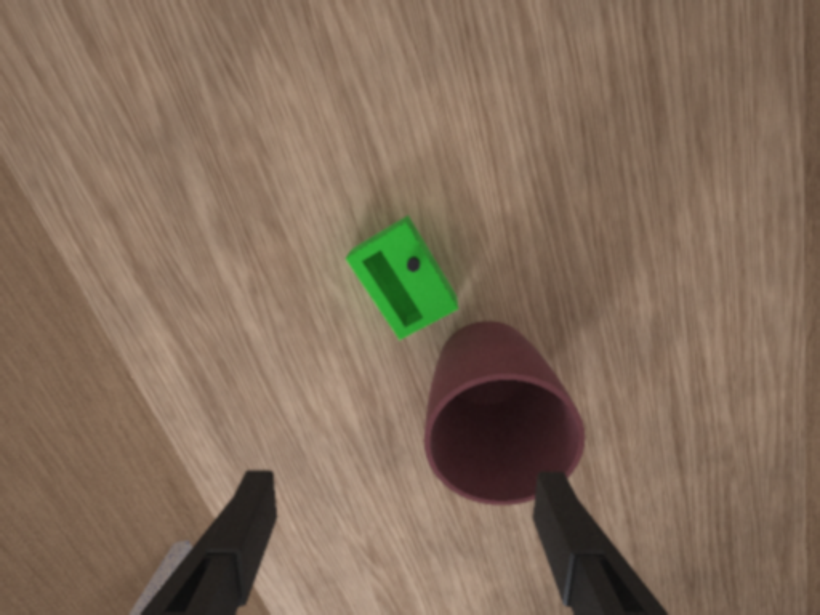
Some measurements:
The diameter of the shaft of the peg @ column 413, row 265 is 1 centimetre.
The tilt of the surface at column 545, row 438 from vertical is 5°.
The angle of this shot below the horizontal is 69°.
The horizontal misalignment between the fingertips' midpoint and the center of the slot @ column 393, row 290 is 3 centimetres.
